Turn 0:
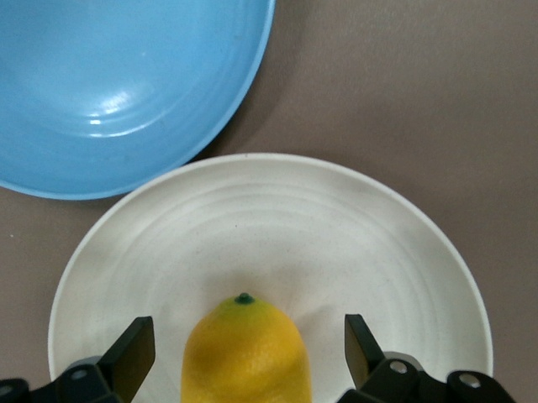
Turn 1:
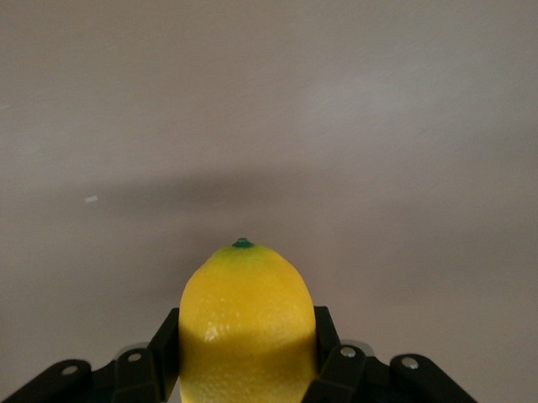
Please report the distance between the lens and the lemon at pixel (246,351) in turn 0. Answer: 0.131 m
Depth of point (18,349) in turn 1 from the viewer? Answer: 0.325 m
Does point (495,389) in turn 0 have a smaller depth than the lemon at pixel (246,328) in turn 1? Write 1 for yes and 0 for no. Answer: 1
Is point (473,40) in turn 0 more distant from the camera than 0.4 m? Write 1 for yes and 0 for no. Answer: 0
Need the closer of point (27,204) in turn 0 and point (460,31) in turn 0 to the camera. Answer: point (460,31) in turn 0
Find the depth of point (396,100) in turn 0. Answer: 0.166 m
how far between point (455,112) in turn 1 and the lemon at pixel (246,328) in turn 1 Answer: 0.238 m
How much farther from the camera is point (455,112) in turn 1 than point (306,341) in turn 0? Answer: 0.074 m
